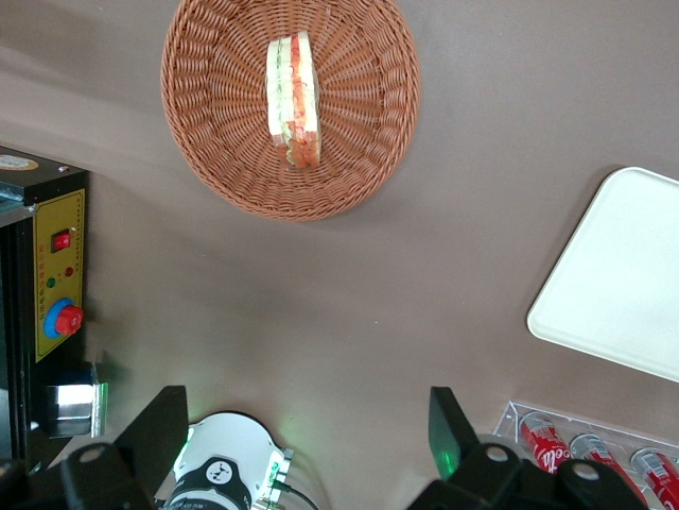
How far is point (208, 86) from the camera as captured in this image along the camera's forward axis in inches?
20.00

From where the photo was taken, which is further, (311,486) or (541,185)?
(311,486)

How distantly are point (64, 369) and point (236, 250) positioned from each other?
339mm

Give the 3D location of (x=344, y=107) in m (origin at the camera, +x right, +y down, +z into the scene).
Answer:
(0.002, -0.189, 0.508)

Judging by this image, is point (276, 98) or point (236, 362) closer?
point (276, 98)

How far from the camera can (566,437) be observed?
673 mm

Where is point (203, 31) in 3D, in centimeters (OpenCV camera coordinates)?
(-15.9, -26.2, 46.7)

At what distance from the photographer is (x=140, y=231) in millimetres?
597

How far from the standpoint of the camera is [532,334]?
0.622 metres

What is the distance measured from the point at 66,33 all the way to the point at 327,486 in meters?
0.811

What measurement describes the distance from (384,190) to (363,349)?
0.253 meters

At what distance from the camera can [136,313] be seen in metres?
0.651

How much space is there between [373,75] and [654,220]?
1.366 ft

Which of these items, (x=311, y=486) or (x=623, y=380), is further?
(x=311, y=486)

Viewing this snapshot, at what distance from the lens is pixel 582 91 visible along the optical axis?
494 mm

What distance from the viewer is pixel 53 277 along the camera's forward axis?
1.785ft

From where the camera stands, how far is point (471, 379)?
659 mm

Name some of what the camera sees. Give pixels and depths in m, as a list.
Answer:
- red button (69, 320): 0.574 m
